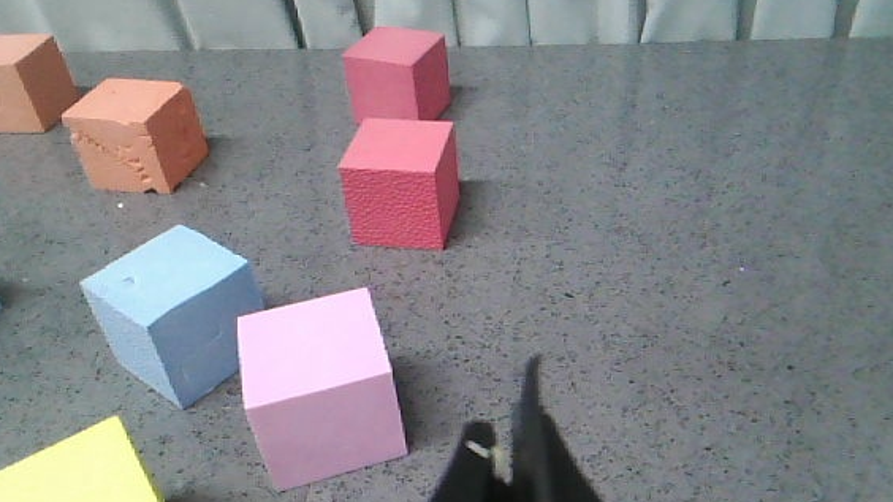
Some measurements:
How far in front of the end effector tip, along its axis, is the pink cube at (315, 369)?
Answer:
about 20.4cm
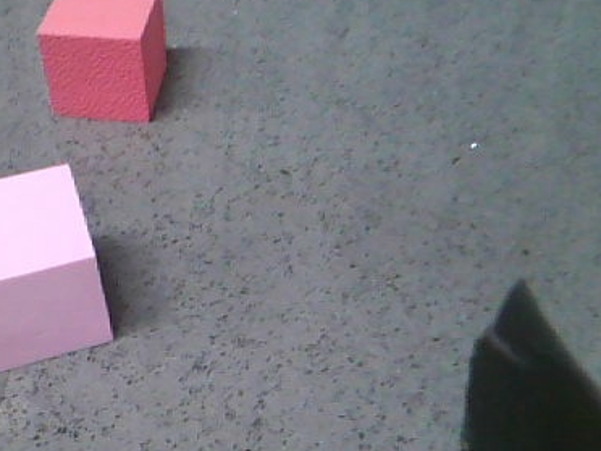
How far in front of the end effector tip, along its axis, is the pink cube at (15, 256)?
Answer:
about 19.3cm
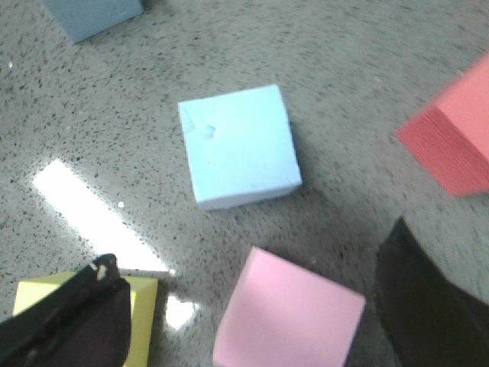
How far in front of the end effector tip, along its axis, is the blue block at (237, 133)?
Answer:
about 11.2cm
